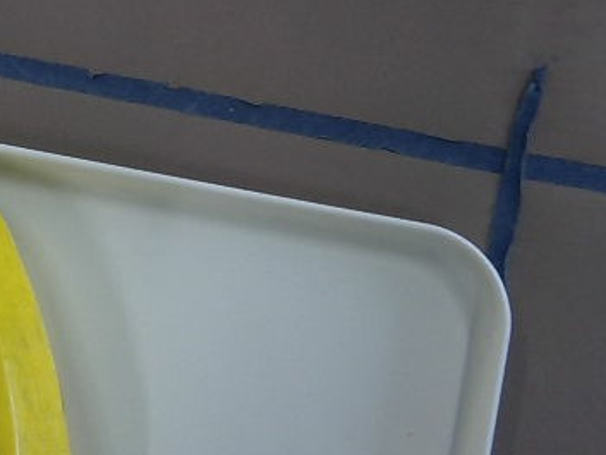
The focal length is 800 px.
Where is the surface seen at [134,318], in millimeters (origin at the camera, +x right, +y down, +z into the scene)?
(-63, 34, 297)

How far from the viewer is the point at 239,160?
12.07 inches

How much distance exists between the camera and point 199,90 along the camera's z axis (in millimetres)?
309

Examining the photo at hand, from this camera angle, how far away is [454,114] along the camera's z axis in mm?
313

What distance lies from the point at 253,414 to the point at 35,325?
0.281 ft

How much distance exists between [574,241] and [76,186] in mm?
188

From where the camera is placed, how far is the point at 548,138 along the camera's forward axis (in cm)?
31.4

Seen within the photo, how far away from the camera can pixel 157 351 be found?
0.971 feet

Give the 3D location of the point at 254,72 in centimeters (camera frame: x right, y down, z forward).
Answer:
(-1.9, -6.0, 31.0)

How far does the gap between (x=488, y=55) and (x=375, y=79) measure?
0.145 feet

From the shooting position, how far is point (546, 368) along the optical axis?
30.6 cm

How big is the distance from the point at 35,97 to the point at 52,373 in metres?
0.108

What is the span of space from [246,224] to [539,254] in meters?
0.110

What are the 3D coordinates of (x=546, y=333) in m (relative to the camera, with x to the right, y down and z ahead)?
(0.089, 0.039, 0.308)

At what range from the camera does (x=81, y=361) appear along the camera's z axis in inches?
11.58

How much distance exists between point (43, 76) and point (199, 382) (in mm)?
134

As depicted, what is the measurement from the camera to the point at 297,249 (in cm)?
30.2

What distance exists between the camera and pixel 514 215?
311mm
